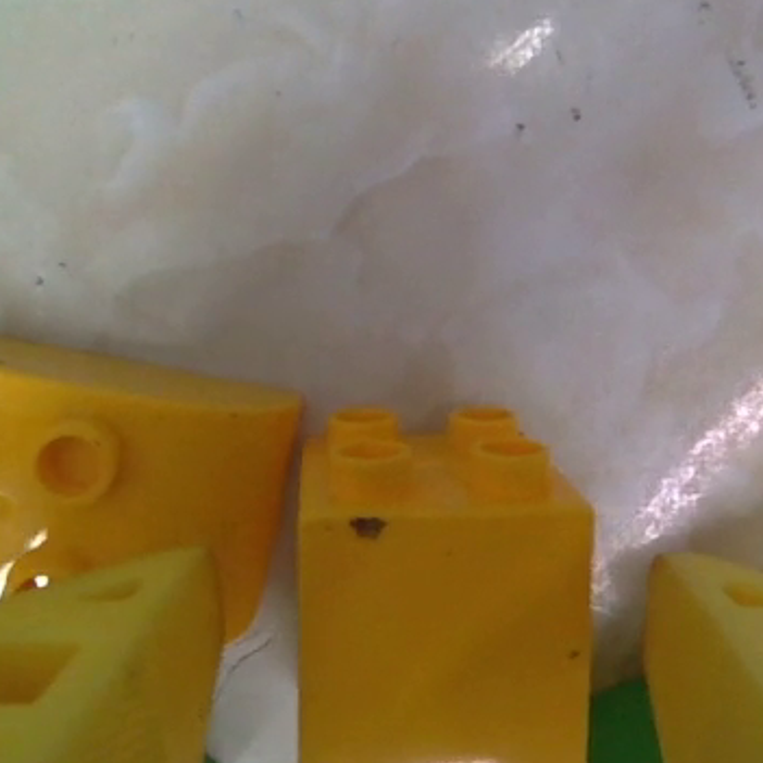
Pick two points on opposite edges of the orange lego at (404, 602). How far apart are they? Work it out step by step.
Actual size ≈ 2.9 cm
Opposite edges: (301, 602), (588, 602)
Size in pixels = 588 − 301 = 287 px
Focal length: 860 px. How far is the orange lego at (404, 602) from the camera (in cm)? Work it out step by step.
Distance = focal length × actual size / size in pixels = 860 × 2.9 / 287 = 8.7 cm
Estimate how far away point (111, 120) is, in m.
0.112
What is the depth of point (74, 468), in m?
0.097
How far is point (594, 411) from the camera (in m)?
0.124
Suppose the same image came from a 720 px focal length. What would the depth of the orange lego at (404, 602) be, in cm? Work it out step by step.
Distance = focal length × actual size / size in pixels = 720 × 2.9 / 287 = 7.3 cm
